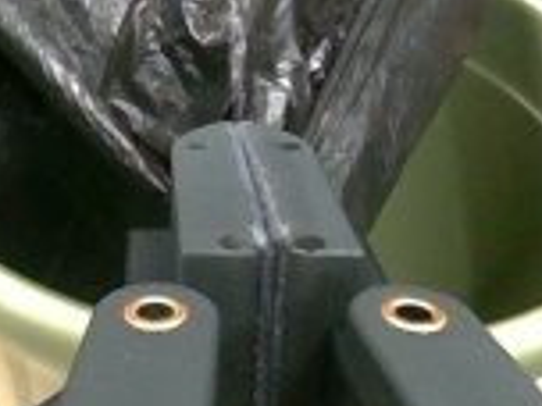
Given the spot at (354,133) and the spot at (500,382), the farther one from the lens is the spot at (354,133).
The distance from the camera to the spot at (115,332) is 68 millimeters.
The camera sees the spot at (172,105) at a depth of 156 millimeters.
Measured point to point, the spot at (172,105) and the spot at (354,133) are 39 millimeters apart.
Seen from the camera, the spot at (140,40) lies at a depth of 157 millimeters.
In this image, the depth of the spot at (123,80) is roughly 155 millimeters.
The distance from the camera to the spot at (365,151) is 167 millimeters.
